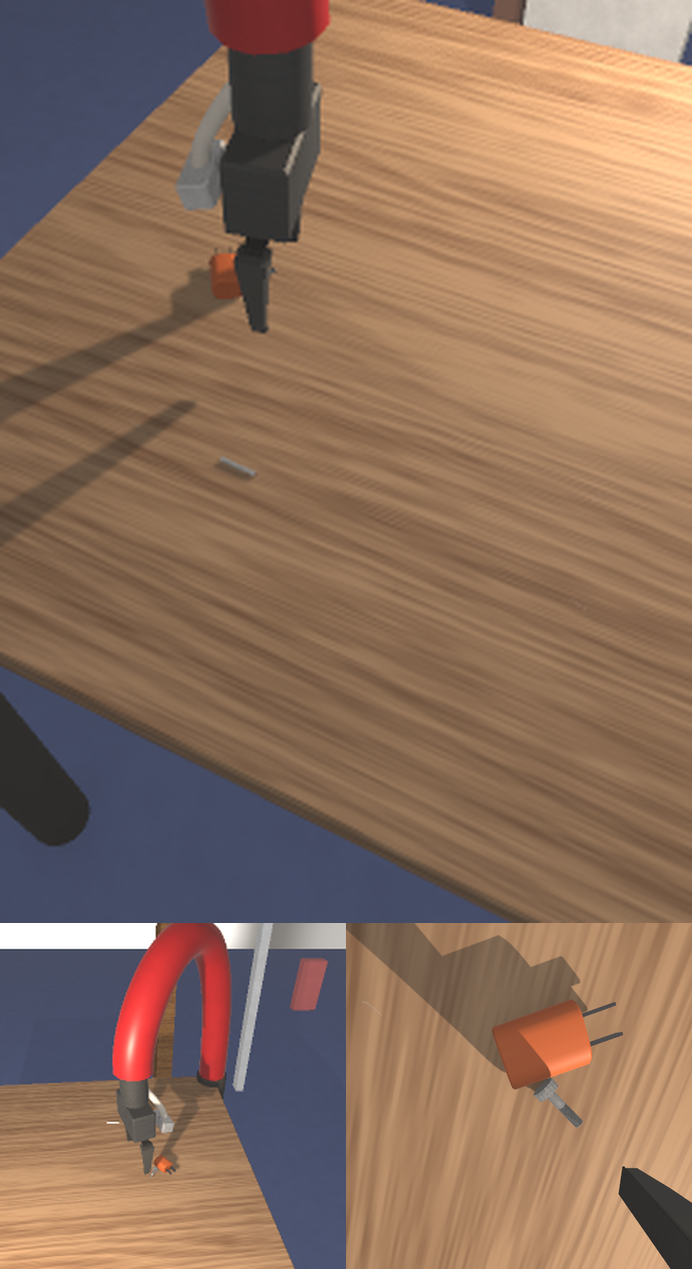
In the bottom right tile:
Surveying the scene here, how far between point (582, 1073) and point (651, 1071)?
0.116ft

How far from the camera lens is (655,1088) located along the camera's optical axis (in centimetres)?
11.8

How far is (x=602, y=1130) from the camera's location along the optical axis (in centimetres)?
12.2

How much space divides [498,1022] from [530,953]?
0.109ft

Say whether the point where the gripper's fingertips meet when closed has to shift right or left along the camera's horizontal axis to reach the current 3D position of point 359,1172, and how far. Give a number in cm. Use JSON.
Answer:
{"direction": "left", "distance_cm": 7.1}

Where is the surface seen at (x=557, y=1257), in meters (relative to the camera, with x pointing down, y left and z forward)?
(0.098, -0.023, 0.137)

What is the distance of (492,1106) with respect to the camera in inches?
4.59

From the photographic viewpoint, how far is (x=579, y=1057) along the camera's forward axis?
0.300ft

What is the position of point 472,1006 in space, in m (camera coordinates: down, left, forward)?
(-0.042, 0.022, 0.107)

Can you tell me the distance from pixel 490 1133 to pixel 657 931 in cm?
12.3

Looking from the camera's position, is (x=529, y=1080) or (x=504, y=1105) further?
(x=504, y=1105)

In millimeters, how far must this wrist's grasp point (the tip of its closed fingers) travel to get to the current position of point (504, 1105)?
41

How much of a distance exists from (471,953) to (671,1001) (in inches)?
3.80

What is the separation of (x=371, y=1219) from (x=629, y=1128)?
0.150 meters

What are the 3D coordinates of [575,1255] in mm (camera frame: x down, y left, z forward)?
(96, -34, 137)

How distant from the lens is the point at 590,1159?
125 mm

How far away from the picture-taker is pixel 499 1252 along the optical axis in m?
0.135

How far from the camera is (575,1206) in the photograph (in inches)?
5.14

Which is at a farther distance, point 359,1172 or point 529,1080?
point 359,1172

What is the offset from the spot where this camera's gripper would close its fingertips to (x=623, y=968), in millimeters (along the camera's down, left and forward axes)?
(-92, -62, 17)

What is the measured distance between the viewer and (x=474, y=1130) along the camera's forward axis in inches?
4.68

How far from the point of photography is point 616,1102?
119 mm

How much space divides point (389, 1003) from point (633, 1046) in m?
0.118
